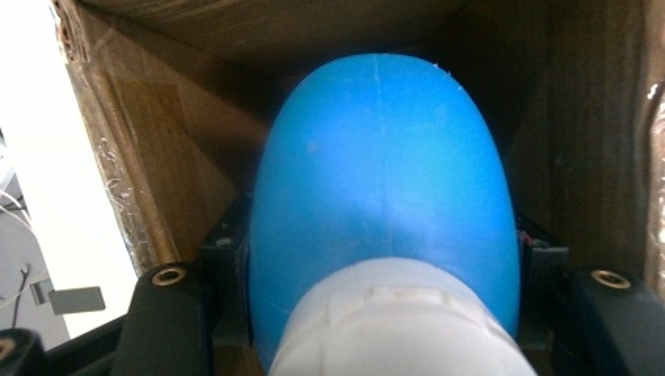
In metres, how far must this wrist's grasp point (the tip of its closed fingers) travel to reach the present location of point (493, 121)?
0.055

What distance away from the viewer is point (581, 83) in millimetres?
71

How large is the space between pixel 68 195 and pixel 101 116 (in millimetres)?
258

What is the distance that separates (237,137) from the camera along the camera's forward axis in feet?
0.405

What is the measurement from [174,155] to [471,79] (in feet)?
0.357

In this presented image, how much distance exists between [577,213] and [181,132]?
9.7 cm

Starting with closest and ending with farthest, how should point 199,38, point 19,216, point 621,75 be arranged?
point 621,75 → point 199,38 → point 19,216

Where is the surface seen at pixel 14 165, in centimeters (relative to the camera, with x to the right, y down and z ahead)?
(-24.4, -1.8, 25.9)

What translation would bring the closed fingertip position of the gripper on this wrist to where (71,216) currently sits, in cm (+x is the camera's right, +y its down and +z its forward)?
(-21.4, 1.5, 15.1)

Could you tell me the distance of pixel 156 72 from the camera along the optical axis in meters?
0.077

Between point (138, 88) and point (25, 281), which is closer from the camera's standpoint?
point (138, 88)

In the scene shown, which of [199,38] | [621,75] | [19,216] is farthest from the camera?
[19,216]

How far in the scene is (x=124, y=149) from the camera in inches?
2.53

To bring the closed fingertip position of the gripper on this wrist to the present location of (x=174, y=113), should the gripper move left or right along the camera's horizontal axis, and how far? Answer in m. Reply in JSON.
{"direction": "left", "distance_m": 0.048}

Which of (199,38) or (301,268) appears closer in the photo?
(301,268)

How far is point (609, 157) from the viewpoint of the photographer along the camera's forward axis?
6.7 cm

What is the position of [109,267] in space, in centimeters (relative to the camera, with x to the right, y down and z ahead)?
(-17.9, 6.3, 27.1)

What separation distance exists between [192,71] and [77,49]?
0.039 m

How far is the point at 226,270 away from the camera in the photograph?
2.77 inches

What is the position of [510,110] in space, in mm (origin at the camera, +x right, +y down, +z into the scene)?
(54, -24, 104)

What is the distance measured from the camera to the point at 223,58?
0.118 metres

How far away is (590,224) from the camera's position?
0.230ft

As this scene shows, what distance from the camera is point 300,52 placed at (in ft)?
0.467

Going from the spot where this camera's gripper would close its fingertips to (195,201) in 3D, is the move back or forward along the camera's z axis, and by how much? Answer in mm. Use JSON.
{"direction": "back", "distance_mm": 35}

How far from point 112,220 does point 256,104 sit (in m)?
0.186

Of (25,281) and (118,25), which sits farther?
(25,281)
